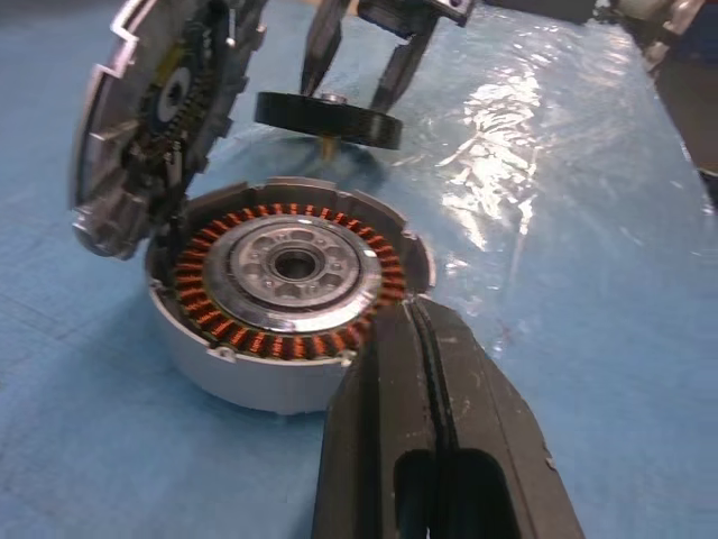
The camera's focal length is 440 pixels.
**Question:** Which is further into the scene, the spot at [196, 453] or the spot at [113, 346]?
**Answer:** The spot at [113, 346] is the more distant one.

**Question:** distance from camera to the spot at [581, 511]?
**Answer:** Approximately 5.0 in.

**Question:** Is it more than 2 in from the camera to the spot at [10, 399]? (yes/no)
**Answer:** yes

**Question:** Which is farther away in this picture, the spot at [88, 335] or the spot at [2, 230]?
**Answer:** The spot at [2, 230] sits farther back.

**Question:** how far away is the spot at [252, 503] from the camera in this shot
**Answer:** Looks like 4.7 in.

